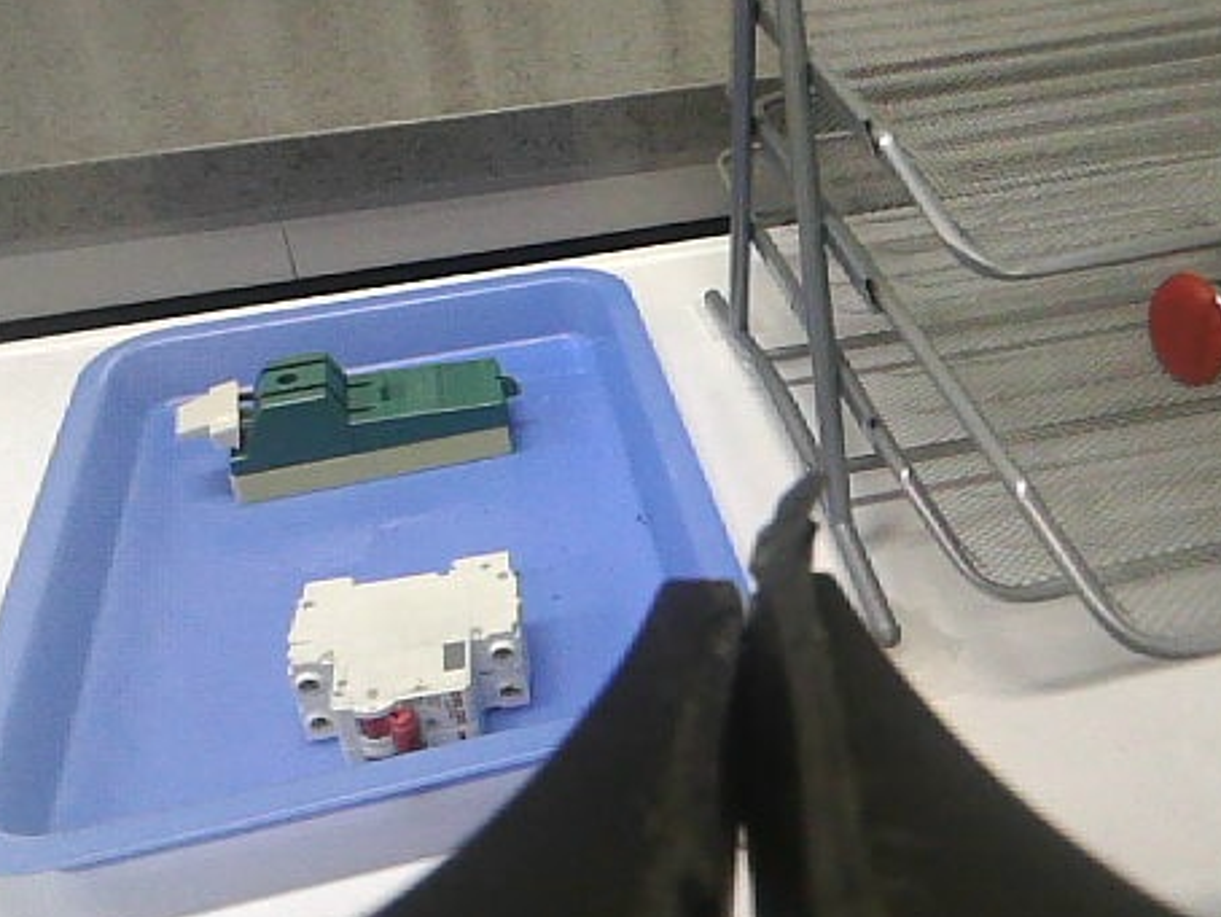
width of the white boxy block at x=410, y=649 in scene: 3.0 inches
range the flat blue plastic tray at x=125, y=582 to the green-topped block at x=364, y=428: 4.3 inches
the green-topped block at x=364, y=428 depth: 22.5 inches
